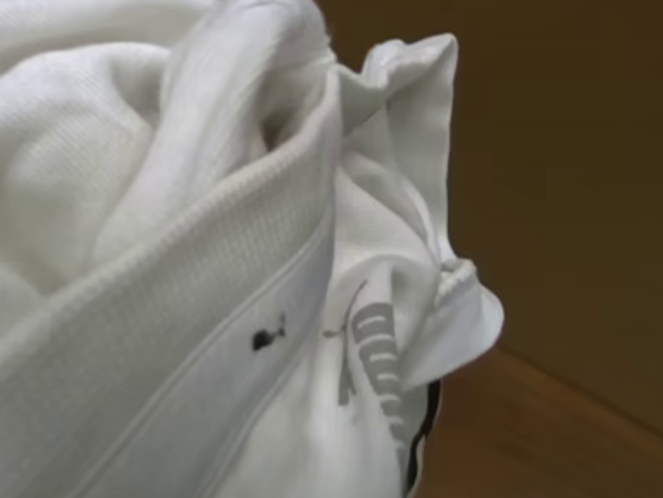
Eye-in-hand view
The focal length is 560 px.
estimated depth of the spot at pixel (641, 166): 0.380 meters
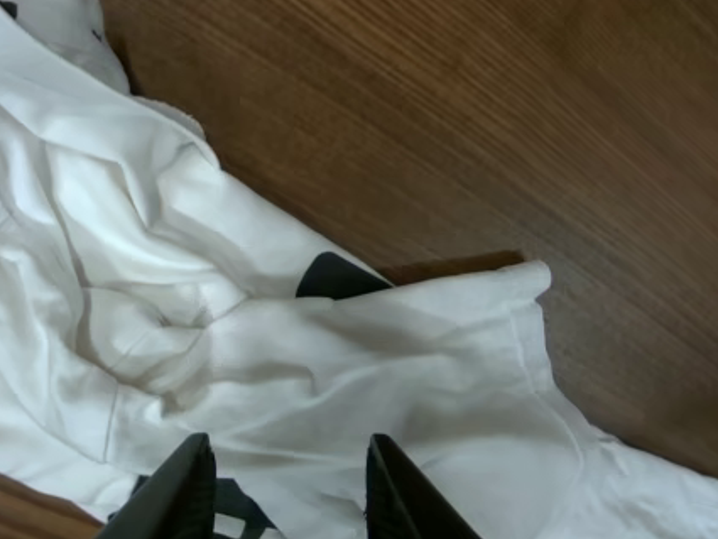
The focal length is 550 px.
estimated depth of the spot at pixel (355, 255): 0.227 meters
